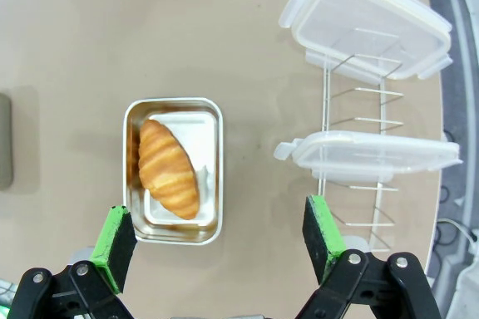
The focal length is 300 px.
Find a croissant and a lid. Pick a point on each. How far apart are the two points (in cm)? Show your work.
Croissant: pixel (169, 169), depth: about 38.2 cm
Lid: pixel (367, 15), depth: about 28.3 cm
Gap across the image: about 28.3 cm
Depth gap = 38.2 - 28.3 = 9.9 cm
Distance = sqrt(gap across the image^2 + depth gap^2) = sqrt(28.3^2 + 9.9^2) = 30.0 cm
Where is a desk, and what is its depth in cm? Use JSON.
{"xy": [72, 31], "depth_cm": 44.9}
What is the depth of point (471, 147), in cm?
116.8
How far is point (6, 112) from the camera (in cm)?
44.0
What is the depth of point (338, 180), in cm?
40.3
